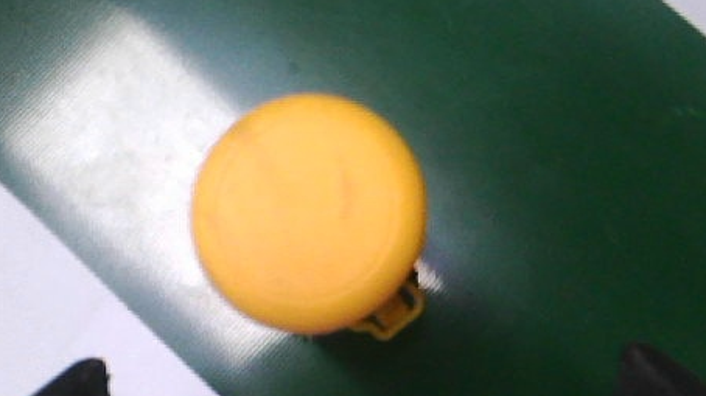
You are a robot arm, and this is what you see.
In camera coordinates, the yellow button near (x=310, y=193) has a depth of 4.3 in.
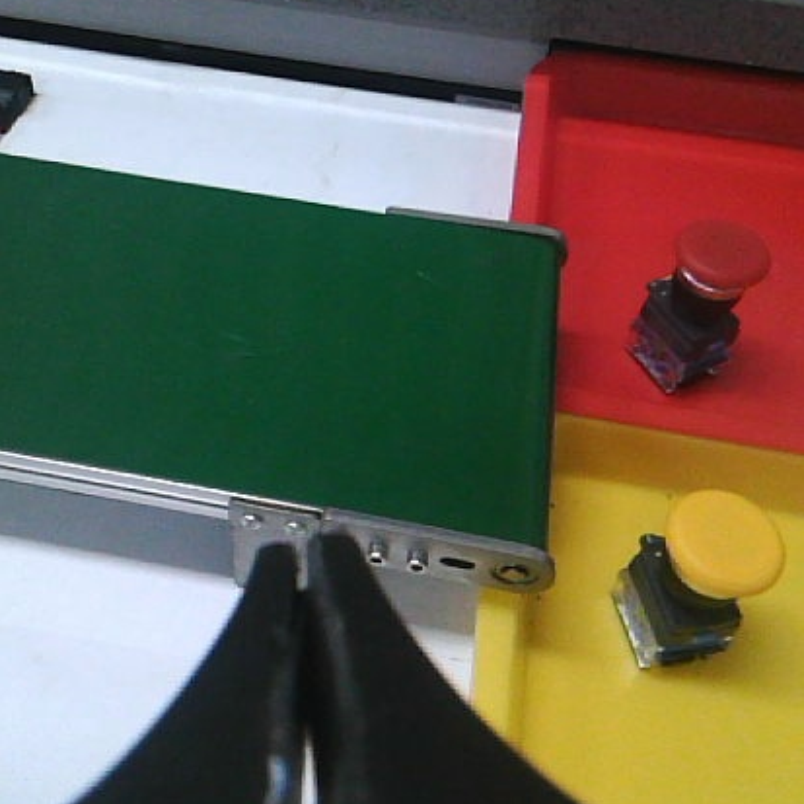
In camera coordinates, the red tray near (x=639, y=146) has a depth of 21.6 in.
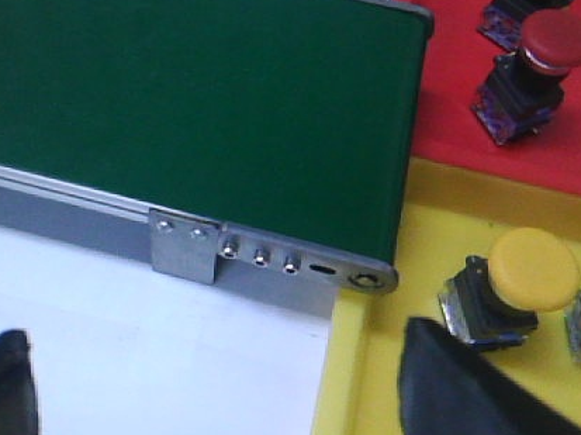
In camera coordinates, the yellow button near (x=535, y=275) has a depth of 11.6 in.
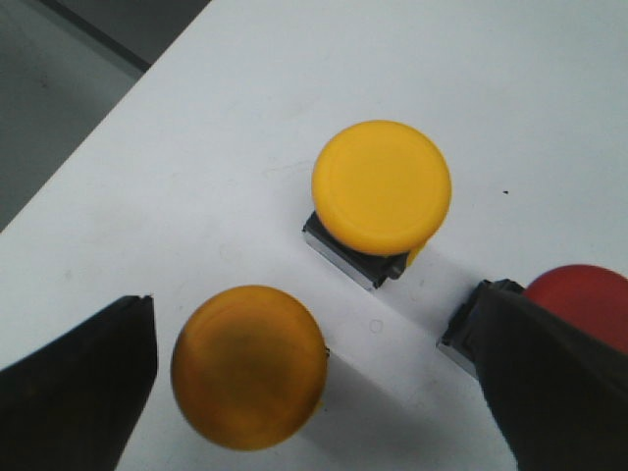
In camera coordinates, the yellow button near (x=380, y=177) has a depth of 5.1 in.
